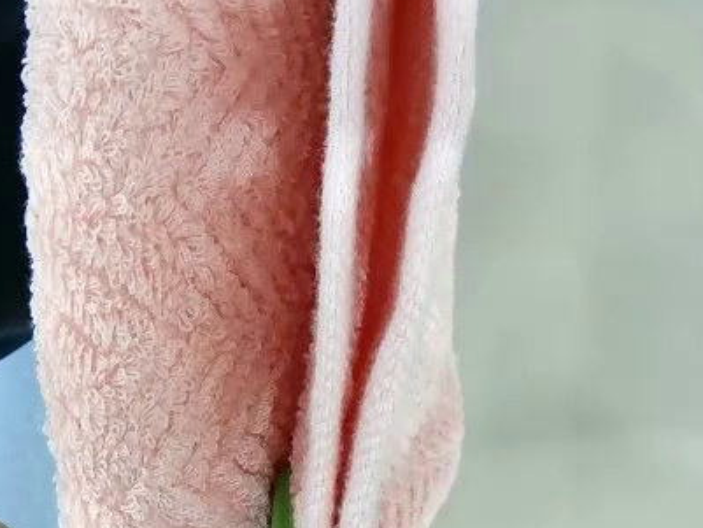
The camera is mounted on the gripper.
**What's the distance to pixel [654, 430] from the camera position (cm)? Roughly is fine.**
47

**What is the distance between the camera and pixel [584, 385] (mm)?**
485

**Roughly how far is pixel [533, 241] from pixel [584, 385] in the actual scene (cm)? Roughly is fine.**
12

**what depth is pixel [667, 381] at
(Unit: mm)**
468

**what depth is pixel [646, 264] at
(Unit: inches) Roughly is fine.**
18

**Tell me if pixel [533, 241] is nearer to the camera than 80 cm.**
Yes.

